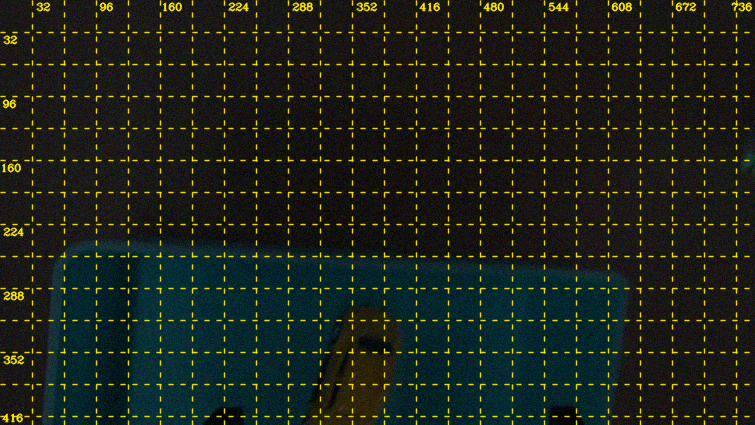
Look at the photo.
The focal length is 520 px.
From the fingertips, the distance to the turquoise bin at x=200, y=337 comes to 220 millimeters.
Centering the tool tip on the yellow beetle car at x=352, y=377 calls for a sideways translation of 41 millimeters to the left.
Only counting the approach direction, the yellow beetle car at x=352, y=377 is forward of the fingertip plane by 169 millimeters.
